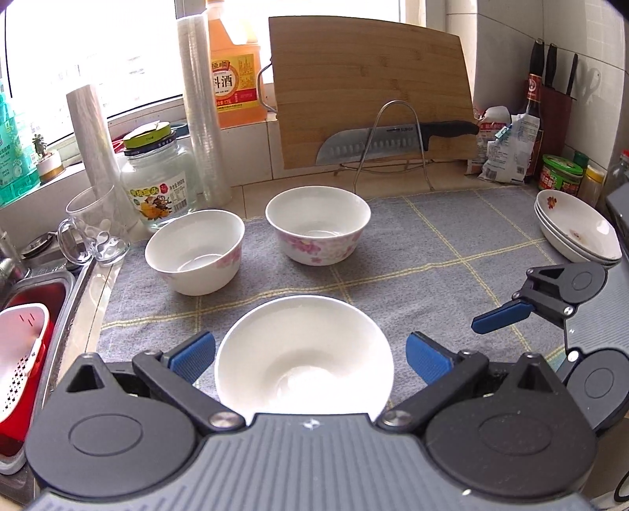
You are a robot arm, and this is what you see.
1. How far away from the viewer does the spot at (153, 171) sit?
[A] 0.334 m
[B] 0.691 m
A
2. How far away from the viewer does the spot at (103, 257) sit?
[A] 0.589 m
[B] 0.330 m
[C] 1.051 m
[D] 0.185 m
B
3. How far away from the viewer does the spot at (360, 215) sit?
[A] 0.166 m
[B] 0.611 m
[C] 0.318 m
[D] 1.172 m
C
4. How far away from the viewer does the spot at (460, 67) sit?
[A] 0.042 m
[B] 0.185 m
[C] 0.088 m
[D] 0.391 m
D
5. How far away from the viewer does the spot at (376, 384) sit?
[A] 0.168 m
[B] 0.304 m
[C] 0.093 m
A
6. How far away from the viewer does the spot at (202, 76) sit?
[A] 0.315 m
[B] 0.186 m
A
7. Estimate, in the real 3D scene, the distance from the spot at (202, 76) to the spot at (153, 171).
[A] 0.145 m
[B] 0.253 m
A
